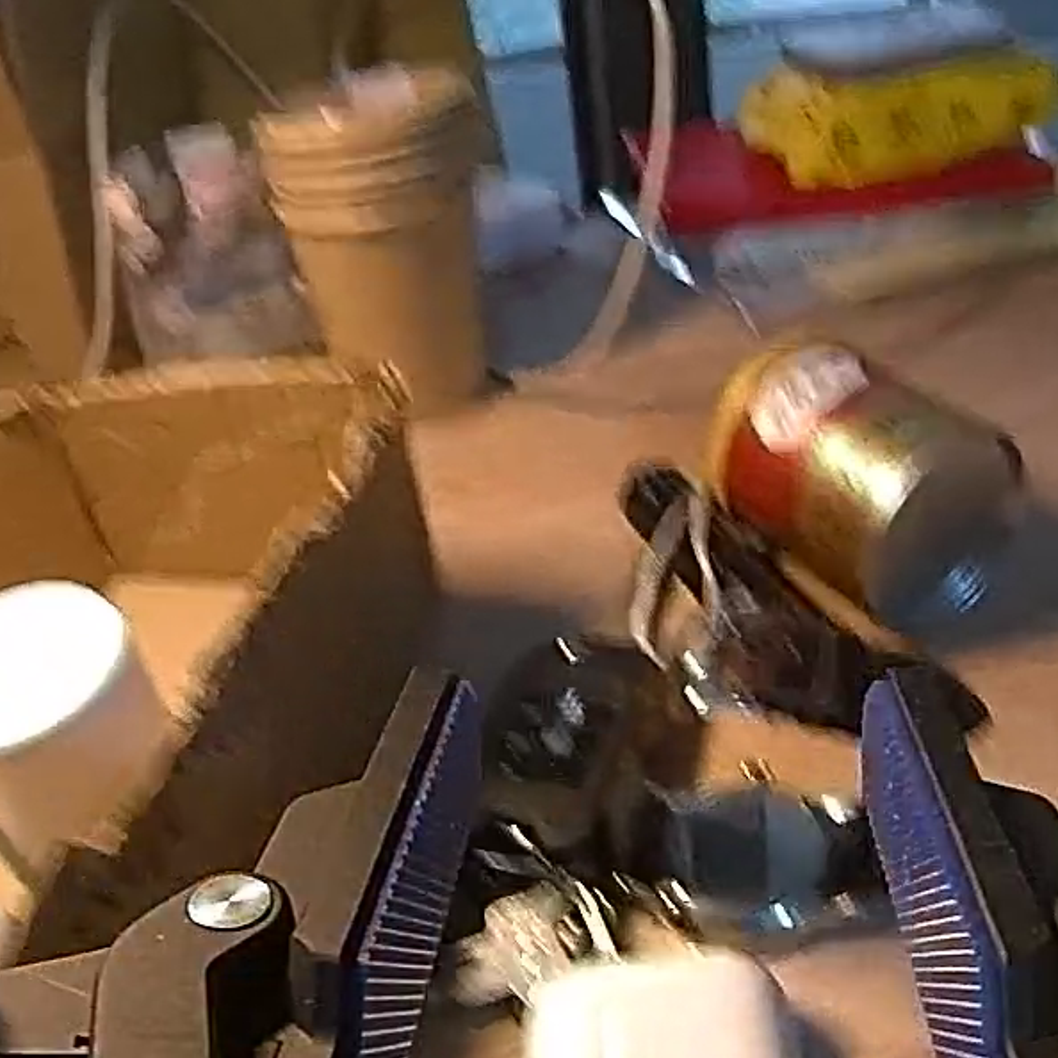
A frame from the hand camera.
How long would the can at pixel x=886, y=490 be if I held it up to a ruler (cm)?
8.2 centimeters
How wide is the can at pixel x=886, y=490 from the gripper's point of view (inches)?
2.0 inches
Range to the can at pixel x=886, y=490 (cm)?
24.4 centimeters
